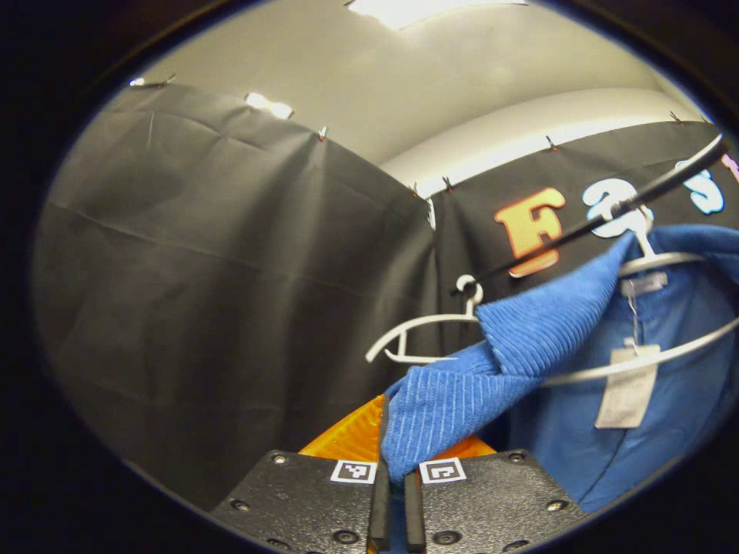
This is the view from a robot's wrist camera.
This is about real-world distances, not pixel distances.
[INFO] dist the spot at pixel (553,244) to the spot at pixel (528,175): 29 inches
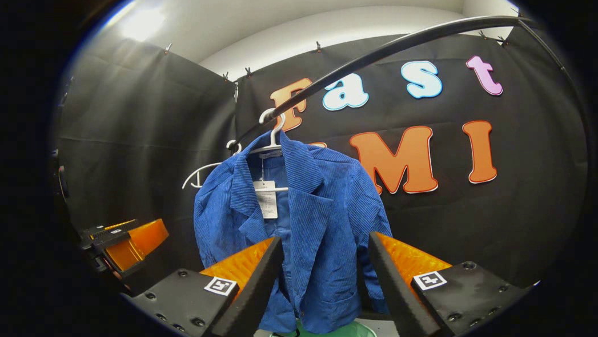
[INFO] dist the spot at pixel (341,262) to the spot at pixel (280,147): 12 inches
